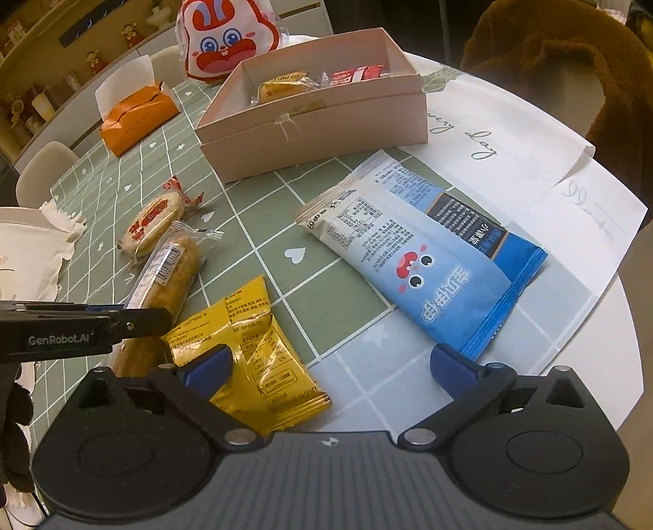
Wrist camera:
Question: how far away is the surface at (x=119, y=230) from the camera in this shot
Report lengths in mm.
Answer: 306 mm.

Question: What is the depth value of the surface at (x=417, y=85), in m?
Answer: 0.198 m.

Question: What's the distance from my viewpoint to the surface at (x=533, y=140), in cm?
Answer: 21.6 cm.

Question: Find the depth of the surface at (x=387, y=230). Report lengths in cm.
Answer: 18.3 cm.

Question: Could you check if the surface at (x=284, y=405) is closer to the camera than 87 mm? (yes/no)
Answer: No.

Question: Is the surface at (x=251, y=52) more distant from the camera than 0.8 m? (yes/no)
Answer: No.

